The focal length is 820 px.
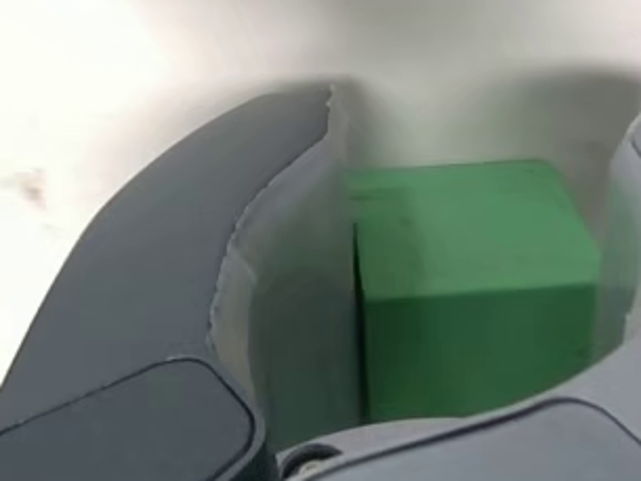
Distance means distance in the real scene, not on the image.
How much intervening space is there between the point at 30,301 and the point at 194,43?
6.8cm

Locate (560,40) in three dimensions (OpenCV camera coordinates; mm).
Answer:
(44, -37, 147)

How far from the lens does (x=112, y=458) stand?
0.07 m

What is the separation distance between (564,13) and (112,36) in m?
0.08

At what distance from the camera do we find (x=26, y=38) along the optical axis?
0.14 metres

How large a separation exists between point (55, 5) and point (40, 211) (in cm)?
4.2

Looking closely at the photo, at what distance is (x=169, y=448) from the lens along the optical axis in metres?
0.07

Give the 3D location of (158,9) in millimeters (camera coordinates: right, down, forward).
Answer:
(-28, -40, 140)

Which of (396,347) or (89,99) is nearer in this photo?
(396,347)

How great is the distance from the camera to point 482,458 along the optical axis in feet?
0.20

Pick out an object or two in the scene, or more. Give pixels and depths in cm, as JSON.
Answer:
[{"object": "green cube", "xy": [476, 282], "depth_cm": 12.3}]

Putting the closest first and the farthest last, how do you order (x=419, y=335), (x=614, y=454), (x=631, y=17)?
(x=614, y=454)
(x=419, y=335)
(x=631, y=17)

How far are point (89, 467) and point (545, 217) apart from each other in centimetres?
9.1

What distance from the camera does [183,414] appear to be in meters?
0.07

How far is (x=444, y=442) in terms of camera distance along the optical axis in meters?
0.06

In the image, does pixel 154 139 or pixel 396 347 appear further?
pixel 154 139

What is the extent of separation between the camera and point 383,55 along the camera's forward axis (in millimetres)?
147

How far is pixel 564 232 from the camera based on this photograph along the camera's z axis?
13.4 centimetres
